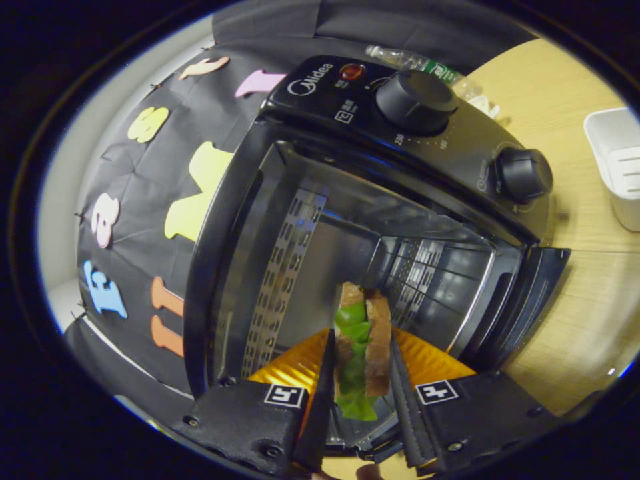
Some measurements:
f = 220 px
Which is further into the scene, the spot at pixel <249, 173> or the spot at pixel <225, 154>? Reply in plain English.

That would be the spot at pixel <225, 154>.

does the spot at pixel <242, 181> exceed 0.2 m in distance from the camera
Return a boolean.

false

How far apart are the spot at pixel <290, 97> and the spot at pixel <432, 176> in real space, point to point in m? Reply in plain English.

0.069 m

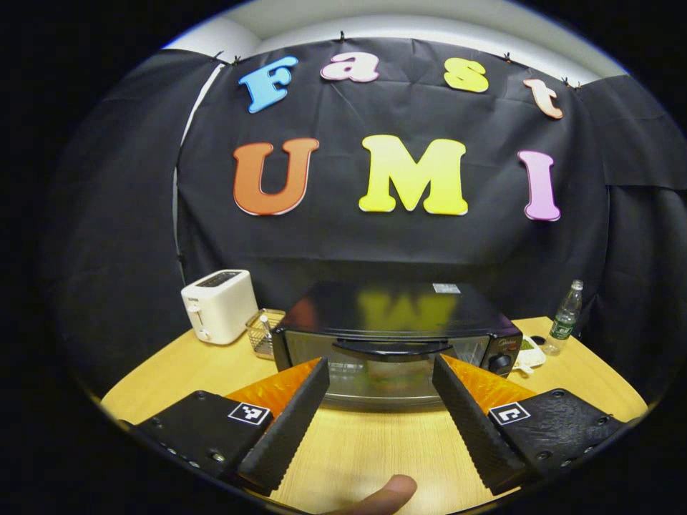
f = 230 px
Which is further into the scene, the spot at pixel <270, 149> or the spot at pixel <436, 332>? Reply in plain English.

That would be the spot at pixel <270, 149>.

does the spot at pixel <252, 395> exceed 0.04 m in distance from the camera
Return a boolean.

true

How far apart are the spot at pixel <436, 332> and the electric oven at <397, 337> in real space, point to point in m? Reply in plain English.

0.048 m

